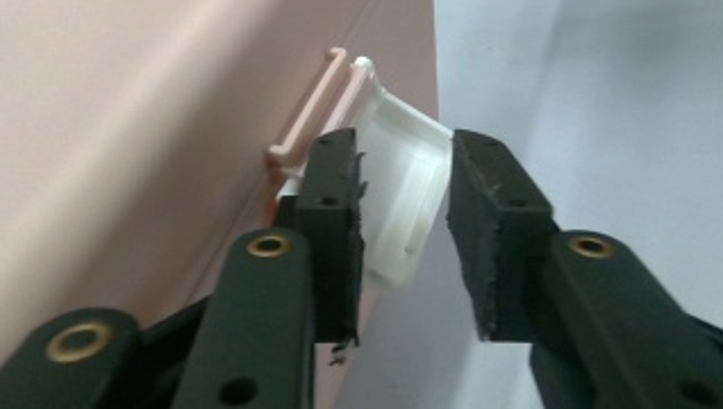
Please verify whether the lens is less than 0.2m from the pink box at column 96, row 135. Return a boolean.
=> True
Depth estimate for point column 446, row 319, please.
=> 20.7cm or so.
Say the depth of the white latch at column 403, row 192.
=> I'd say 12.1cm.
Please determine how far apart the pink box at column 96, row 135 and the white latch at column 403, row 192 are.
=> approx 6.8cm
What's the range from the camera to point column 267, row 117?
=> About 9.4cm from the camera.
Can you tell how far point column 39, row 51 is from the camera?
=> Its depth is about 8.8cm.
